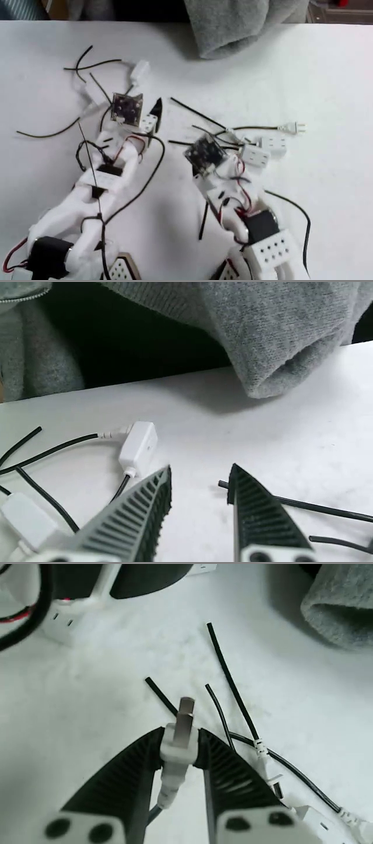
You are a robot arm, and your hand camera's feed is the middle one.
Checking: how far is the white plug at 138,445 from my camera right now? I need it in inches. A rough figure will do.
Its depth is about 9 inches.
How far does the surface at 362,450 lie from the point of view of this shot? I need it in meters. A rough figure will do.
0.23 meters.
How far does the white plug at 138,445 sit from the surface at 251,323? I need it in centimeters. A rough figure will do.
Just about 15 centimeters.
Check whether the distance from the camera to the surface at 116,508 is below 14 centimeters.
yes
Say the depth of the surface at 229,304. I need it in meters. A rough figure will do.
That's 0.24 meters.
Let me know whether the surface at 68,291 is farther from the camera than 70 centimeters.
no
